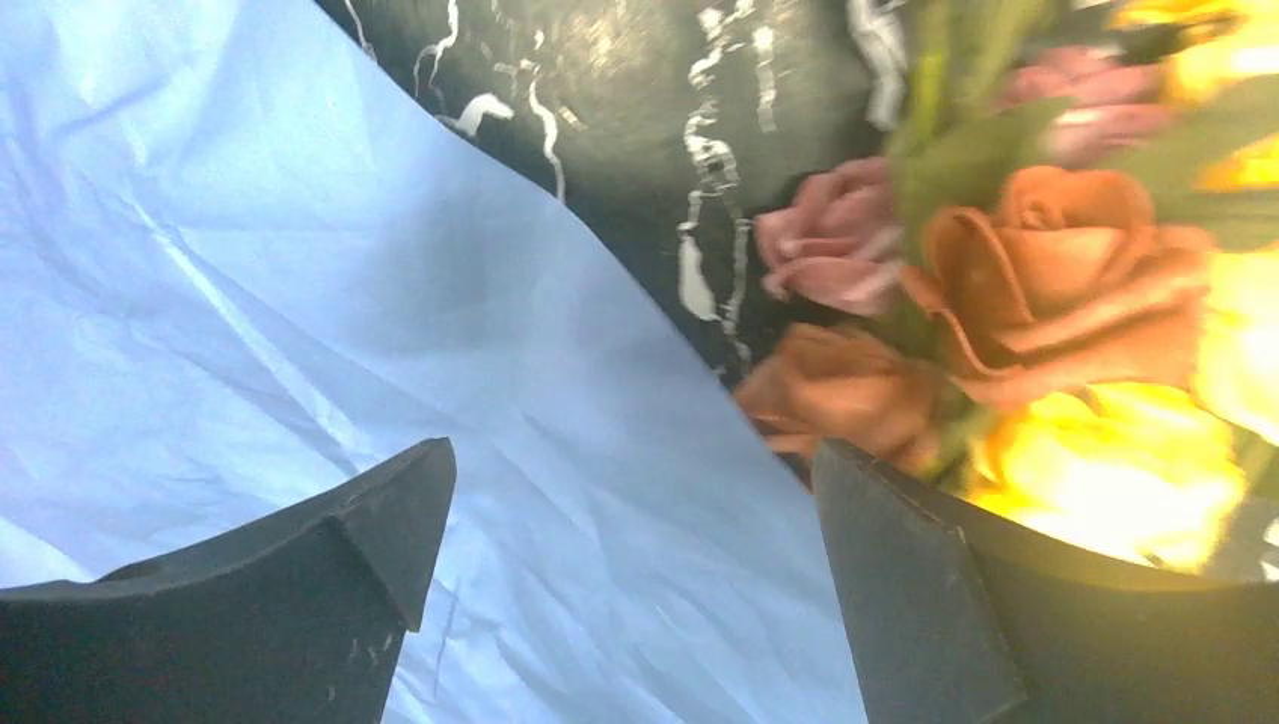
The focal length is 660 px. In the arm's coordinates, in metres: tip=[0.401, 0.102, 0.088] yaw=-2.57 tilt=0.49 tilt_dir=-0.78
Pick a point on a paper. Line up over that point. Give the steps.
Paper: at (303, 294)
Spot straight below the gripper: (635, 348)
Gap right in the image ≈ -0.107 m
Gap up in the image ≈ 0.014 m
Image right, in the arm's axes = (cos(yaw), sin(yaw)) = (cos(-2.57), sin(-2.57)) = (-0.841, -0.541)
Image up, in the arm's axes = (-sin(yaw), cos(yaw)) = (0.541, -0.841)
Move = gap right × image right + gap up × image up = -0.107 × (-0.841, -0.541) + 0.014 × (0.541, -0.841) = (0.098, 0.046) m
Target = tip + move = (0.401, 0.102) + (0.098, 0.046) = (0.499, 0.148) m
Distance to move = √(0.098² + 0.046²) = 0.108 m
Lined up before the move (within 0.02 m)? 0.108 ≥ 0.02, so no
